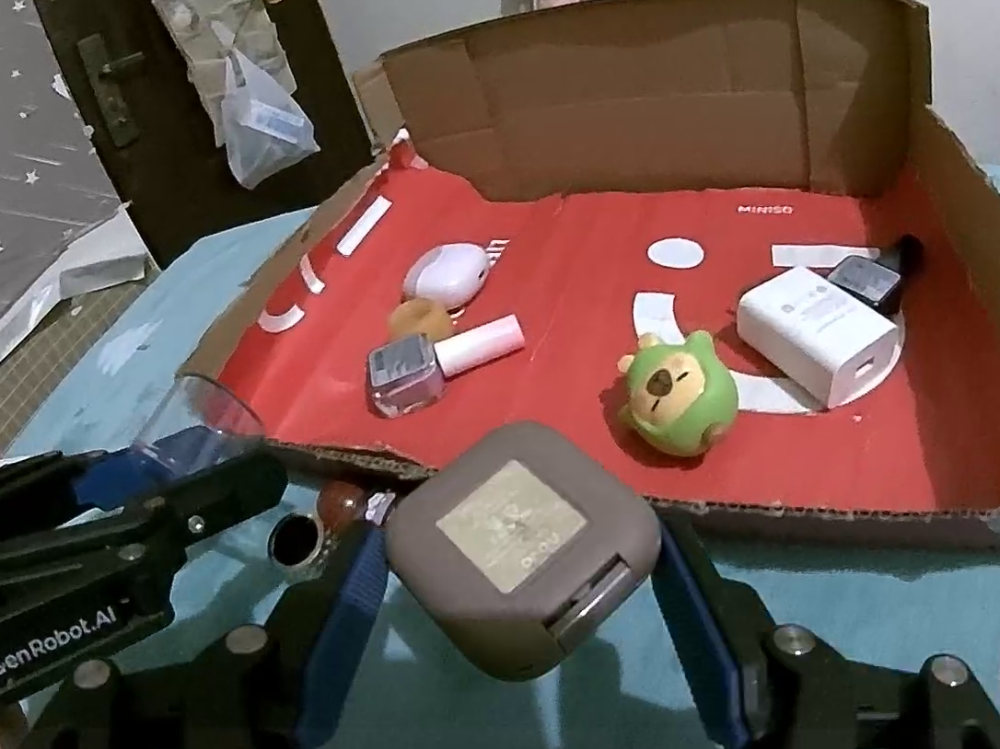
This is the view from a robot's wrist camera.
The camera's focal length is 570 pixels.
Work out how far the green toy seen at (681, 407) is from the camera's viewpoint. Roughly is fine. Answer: Roughly 19 centimeters.
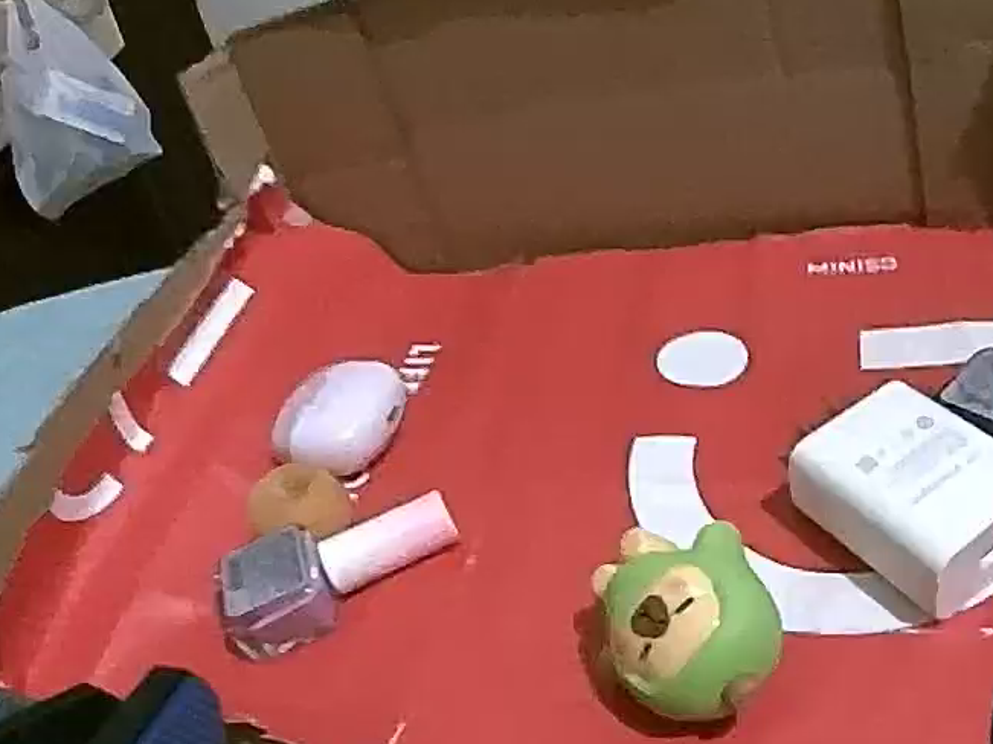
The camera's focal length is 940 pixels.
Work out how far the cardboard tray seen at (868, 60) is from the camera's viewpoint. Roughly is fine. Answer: Roughly 32 centimeters.
